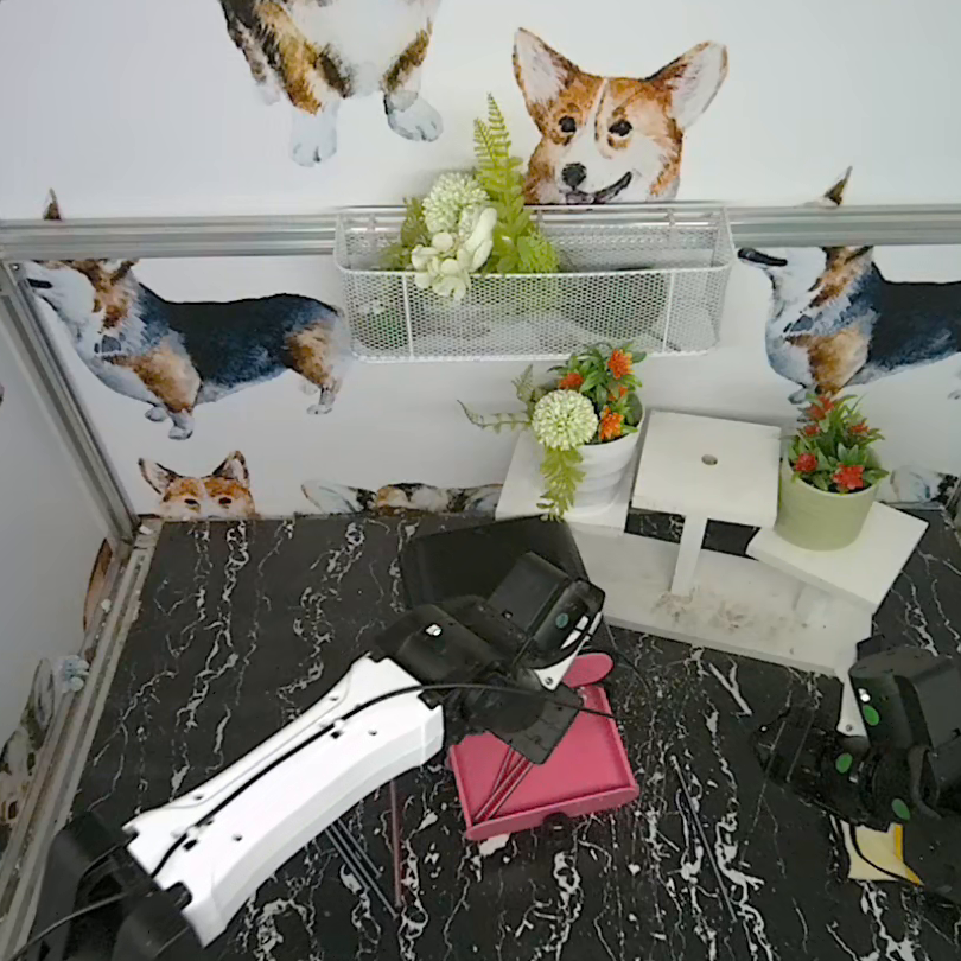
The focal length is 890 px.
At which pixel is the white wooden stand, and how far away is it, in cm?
(697, 552), 107.6 cm
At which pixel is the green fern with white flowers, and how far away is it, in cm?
(475, 222), 79.7 cm
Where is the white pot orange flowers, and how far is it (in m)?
(583, 417), 0.882 m
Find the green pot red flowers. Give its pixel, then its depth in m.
(831, 472), 0.911 m
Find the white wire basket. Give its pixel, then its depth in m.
(621, 266), 0.956 m
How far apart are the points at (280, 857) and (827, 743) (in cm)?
43.0
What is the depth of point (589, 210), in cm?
95.6
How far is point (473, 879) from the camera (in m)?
0.911
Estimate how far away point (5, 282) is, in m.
0.957
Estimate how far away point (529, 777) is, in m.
0.904
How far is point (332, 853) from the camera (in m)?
0.927
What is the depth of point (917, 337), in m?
1.082
